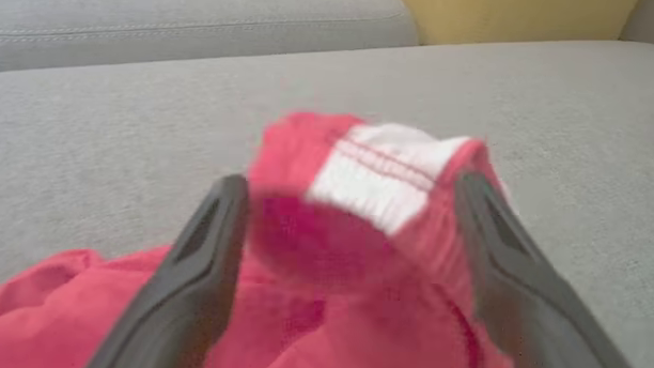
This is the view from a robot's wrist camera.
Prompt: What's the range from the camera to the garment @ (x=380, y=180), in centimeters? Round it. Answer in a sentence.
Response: The garment @ (x=380, y=180) lies at roughly 11 centimeters from the camera.

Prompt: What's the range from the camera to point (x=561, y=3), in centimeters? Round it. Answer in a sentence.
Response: Point (x=561, y=3) lies at roughly 65 centimeters from the camera.

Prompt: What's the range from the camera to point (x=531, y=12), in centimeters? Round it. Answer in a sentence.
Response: Point (x=531, y=12) lies at roughly 65 centimeters from the camera.

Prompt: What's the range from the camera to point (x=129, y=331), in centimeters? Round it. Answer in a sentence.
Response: Point (x=129, y=331) lies at roughly 7 centimeters from the camera.

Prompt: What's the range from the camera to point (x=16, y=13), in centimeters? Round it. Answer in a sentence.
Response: Point (x=16, y=13) lies at roughly 49 centimeters from the camera.

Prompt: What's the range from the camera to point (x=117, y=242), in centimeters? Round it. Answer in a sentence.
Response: Point (x=117, y=242) lies at roughly 24 centimeters from the camera.

